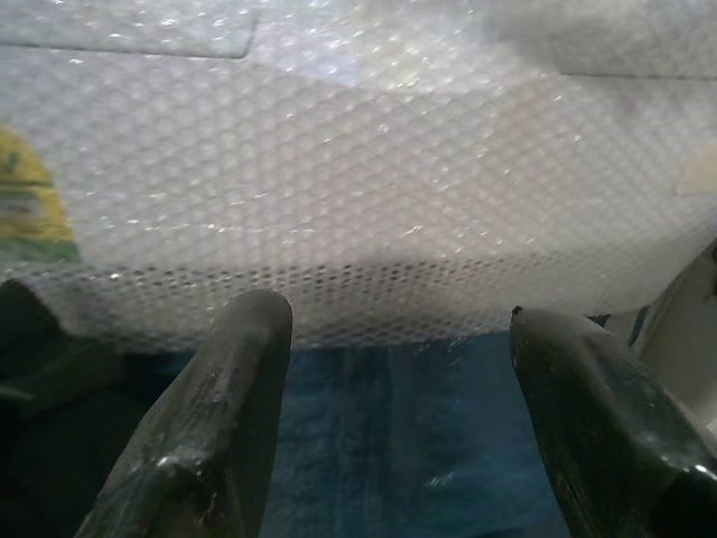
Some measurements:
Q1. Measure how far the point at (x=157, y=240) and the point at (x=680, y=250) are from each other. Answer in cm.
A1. Straight line: 33.2 cm.

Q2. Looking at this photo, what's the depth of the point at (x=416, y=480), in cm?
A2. Depth: 37.5 cm.

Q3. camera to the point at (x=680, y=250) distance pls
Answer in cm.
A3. About 31.3 cm.

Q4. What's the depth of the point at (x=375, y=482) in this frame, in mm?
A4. Estimated at 362 mm.

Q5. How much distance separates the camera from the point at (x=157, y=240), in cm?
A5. Around 21.6 cm.

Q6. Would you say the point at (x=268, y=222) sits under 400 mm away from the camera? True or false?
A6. true

